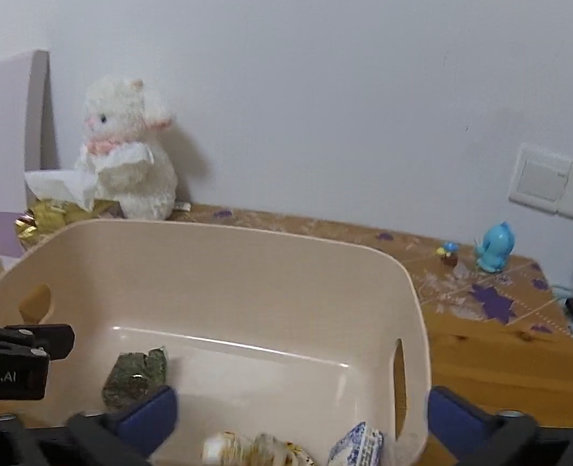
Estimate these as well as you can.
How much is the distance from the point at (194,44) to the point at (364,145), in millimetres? 289 mm
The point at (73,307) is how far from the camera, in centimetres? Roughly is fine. 33 cm
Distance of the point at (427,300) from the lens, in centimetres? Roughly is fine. 44 cm
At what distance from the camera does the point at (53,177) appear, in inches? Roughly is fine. 18 in
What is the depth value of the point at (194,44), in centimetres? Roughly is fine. 54 cm
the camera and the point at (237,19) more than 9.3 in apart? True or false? true
